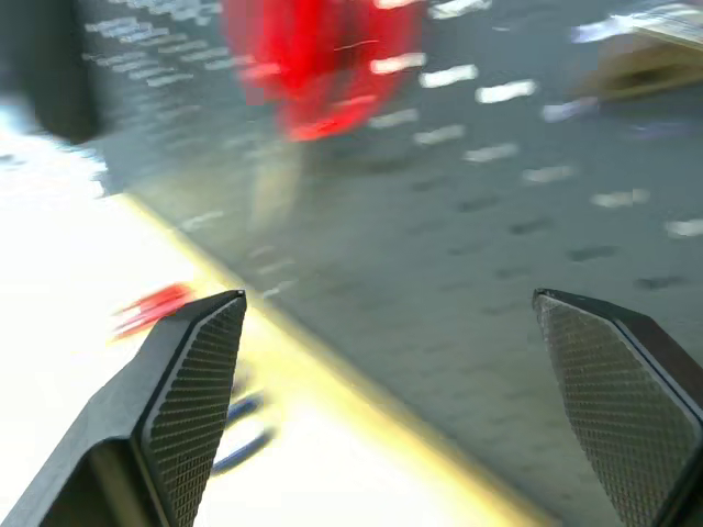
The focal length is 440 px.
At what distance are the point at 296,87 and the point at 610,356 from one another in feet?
0.53

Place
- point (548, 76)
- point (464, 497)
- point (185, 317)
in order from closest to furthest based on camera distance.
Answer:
point (185, 317)
point (548, 76)
point (464, 497)

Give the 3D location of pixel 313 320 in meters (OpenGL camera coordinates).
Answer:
(-0.024, -0.043, -0.327)

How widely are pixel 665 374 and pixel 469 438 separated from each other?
218 millimetres

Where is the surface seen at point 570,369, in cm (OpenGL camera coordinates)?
(4.7, -2.2, -9.0)

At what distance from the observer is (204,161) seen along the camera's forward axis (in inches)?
12.87

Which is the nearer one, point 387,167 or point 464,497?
point 387,167

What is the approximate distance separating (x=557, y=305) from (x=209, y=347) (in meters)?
0.07

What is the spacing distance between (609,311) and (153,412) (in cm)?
7.9

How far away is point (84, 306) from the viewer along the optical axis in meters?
0.37

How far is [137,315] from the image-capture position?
365mm

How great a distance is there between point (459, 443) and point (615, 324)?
8.78 inches

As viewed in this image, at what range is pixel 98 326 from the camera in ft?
1.17

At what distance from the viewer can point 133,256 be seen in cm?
42.9

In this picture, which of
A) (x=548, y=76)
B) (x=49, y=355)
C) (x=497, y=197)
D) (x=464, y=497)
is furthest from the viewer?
(x=49, y=355)

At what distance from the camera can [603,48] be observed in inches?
4.68

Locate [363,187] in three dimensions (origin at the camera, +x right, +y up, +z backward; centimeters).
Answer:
(0.8, 3.7, -21.2)

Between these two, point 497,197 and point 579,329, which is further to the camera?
point 497,197

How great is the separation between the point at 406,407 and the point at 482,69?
0.730ft

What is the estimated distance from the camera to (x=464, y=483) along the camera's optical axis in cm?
25.6

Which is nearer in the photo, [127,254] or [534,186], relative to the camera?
[534,186]

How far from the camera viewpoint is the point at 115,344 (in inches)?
13.41

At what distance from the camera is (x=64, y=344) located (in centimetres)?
34.1
